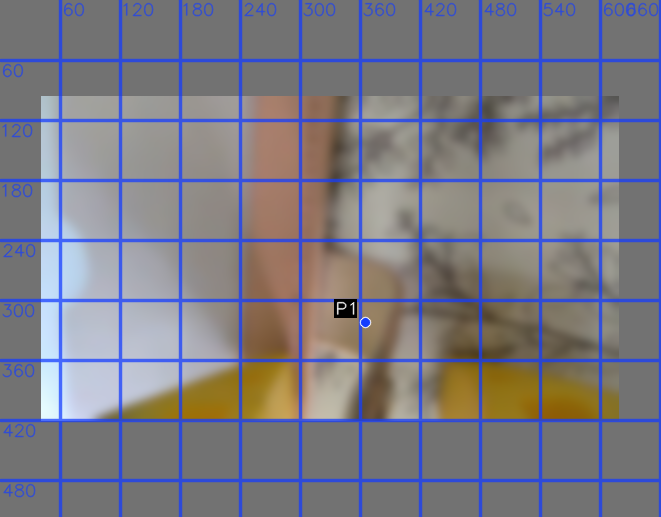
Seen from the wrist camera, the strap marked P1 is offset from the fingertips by 2 mm to the left.
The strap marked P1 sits 88 mm from the camera.
